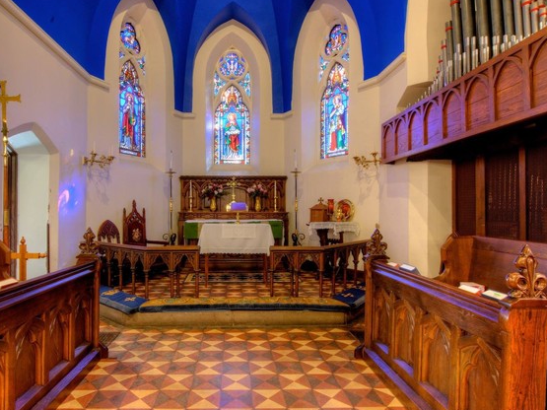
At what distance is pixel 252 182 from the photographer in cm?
1030

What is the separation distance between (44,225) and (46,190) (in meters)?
0.57

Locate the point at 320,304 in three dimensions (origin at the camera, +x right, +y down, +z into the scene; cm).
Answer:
(61, 133, 523)

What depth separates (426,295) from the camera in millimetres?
2942

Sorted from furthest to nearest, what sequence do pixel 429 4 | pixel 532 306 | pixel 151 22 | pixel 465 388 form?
pixel 151 22
pixel 429 4
pixel 465 388
pixel 532 306

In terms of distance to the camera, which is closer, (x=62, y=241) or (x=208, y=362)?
(x=208, y=362)

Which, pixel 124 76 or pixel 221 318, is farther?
pixel 124 76

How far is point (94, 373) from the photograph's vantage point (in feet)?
11.5

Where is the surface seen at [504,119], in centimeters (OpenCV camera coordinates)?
(222, -83, 395)

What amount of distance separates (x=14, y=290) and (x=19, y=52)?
3.85 metres

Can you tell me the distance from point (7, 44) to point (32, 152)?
1862mm

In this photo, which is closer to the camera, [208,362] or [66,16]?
[208,362]

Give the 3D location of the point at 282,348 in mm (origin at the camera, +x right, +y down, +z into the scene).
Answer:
(83, 1589, 4276)

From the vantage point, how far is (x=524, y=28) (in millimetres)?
4122

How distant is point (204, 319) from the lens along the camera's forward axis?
501 cm

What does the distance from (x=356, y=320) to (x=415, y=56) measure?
403 cm

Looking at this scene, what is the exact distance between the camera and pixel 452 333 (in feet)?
8.72

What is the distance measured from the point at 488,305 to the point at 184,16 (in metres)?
9.76

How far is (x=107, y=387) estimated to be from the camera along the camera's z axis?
322 centimetres

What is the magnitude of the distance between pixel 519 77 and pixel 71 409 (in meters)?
4.83

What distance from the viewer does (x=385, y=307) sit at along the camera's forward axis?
385 centimetres

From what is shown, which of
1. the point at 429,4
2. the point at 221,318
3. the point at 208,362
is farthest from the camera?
the point at 429,4

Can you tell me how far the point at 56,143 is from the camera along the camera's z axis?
5837 mm
